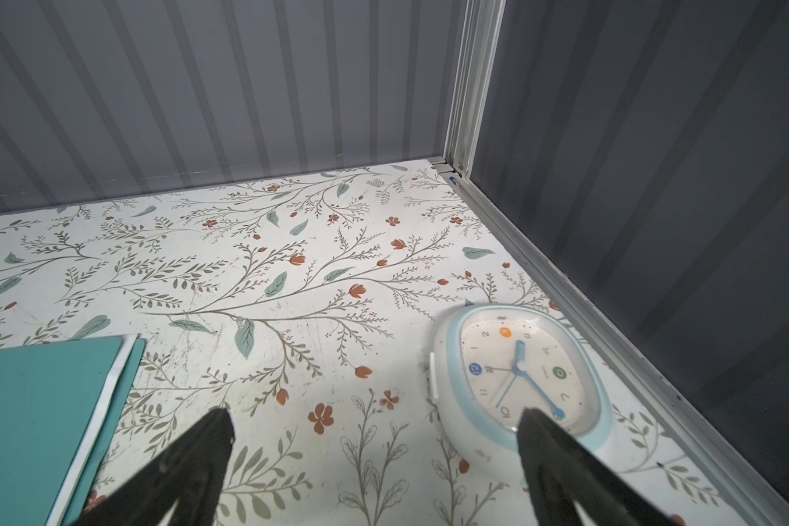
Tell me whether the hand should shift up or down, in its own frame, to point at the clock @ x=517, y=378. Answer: It's down in the gripper's frame.
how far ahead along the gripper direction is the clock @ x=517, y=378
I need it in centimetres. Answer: The clock @ x=517, y=378: 6.6 centimetres.
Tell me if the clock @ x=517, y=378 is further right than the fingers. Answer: yes
